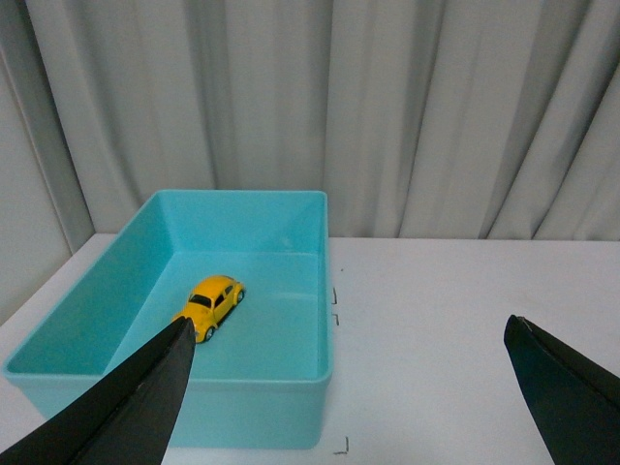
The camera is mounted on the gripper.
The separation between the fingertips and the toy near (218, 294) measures 32.9 cm.
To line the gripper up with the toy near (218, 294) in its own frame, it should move 10.5 cm to the left and 18.9 cm down.
